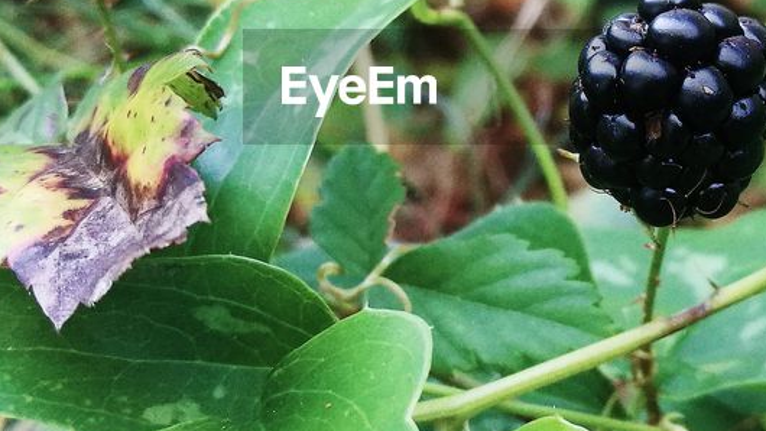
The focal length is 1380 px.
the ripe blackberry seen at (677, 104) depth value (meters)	0.113
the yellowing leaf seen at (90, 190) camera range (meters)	0.111
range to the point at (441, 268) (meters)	0.142
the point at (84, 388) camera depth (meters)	0.112
